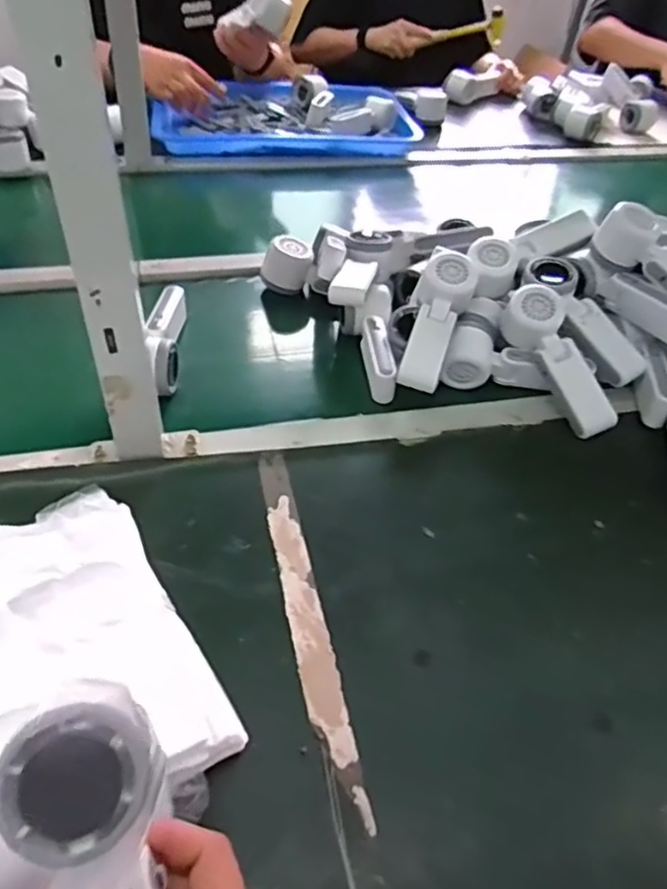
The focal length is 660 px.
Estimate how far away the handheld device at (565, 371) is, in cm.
69.6
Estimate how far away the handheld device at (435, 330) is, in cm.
69.7
